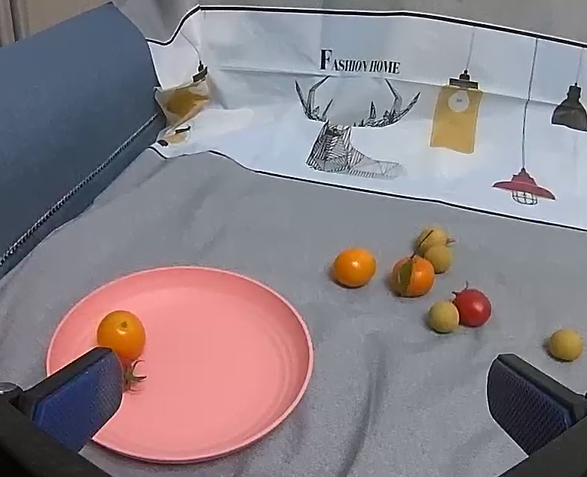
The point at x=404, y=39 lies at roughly 70.7 cm from the camera.
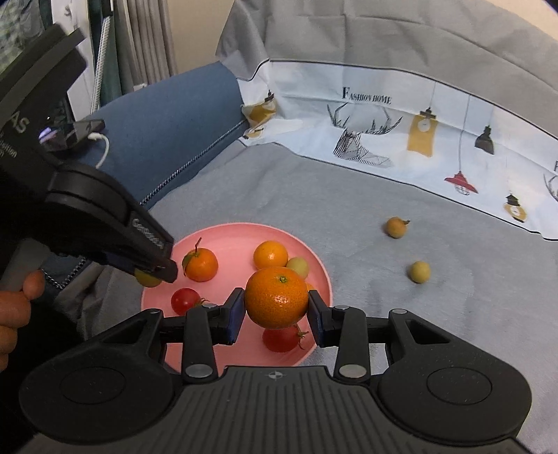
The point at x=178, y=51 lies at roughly 80.7 cm from the camera.
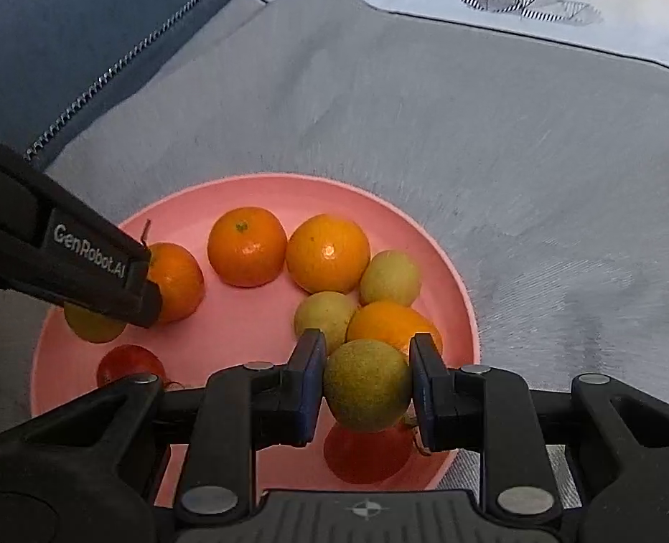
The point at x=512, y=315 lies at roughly 24.1 cm from the camera.
